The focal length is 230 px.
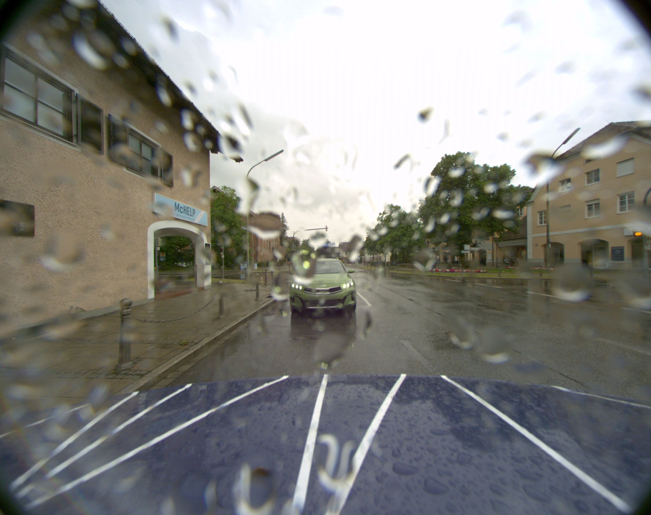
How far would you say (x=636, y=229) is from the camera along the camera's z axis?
1830cm

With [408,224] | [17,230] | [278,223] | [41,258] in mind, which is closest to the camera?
[17,230]

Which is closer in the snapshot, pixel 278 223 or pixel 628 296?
pixel 628 296

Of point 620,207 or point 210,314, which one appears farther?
point 620,207

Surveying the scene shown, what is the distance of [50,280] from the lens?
15.4 feet

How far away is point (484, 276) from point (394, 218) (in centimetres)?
3218

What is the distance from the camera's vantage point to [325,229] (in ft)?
118

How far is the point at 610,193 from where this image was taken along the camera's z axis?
20.0 metres

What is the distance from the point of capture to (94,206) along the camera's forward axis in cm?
553

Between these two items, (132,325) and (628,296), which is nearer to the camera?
(132,325)

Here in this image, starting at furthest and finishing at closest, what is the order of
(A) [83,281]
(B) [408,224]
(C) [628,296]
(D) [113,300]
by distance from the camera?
(B) [408,224] → (C) [628,296] → (D) [113,300] → (A) [83,281]

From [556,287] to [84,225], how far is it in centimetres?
3954

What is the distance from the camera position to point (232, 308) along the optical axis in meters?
7.30

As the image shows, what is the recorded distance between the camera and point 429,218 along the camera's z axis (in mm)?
27400

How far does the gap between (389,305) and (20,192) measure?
351 inches

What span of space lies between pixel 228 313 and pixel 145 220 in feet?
13.0

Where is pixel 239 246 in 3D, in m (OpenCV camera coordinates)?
(-12.73, -1.98, 33.49)

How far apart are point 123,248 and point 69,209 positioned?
152 centimetres

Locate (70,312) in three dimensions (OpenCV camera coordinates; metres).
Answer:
(-5.64, 1.16, 5.04)

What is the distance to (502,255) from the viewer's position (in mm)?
32708

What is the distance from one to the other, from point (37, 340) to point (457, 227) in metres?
28.2

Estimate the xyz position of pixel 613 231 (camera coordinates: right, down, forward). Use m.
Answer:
(24.87, -2.42, 19.82)

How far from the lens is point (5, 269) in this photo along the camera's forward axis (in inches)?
160
